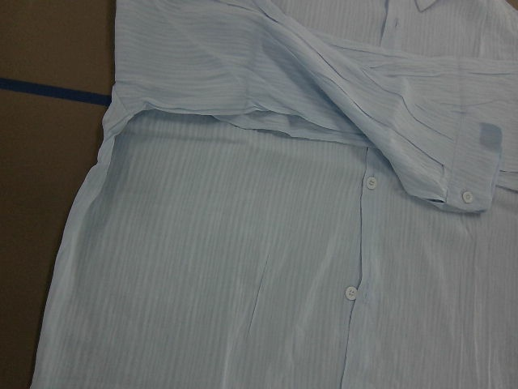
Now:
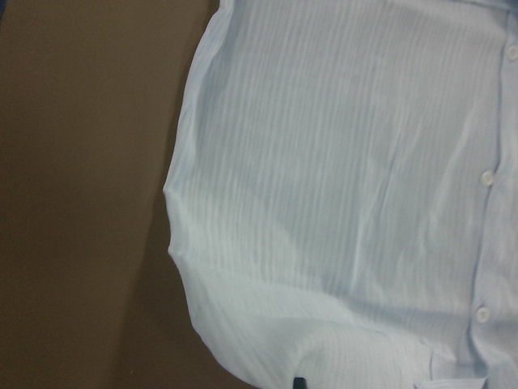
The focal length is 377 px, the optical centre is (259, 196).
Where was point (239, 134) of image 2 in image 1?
[117, 265]
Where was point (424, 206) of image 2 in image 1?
[289, 323]
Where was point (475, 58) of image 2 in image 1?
[337, 187]
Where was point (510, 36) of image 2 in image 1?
[368, 168]
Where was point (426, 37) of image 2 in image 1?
[292, 172]
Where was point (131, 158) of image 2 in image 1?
[13, 292]
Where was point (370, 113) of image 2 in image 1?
[240, 240]
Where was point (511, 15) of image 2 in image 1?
[369, 151]
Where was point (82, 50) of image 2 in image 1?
out of view
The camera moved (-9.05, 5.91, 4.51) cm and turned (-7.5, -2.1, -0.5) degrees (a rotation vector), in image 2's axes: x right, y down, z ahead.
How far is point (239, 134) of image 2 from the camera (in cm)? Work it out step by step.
Match in image 1: (117, 265)
Lens distortion: small
Corrected for the turn = (117, 265) rotated by (7.5, 2.1, 0.5) degrees = (134, 213)
Disparity in x = 134 - 239 = -105 px
Pixels from centre = 134 - 259 = -125 px
Depth = (focal length · move right - pixels from centre · move ahead) / disparity = (377 · (-9.05) - (-125) · 4.51) / (-105) = (-3411.85 - (-563.75)) / (-105) = -2848.1 / (-105) = 27.1 cm
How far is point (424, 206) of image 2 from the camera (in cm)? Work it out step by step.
Match in image 1: (289, 323)
Lens distortion: small
Corrected for the turn = (289, 323) rotated by (7.5, 2.1, 0.5) degrees = (301, 271)
Disparity in x = 301 - 424 = -123 px
Pixels from centre = 301 - 259 = 42 px
Depth = (focal length · move right - pixels from centre · move ahead) / disparity = (377 · (-9.05) - 42 · 4.51) / (-123) = (-3411.85 - 189.42) / (-123) = -3601.27 / (-123) = 29.3 cm
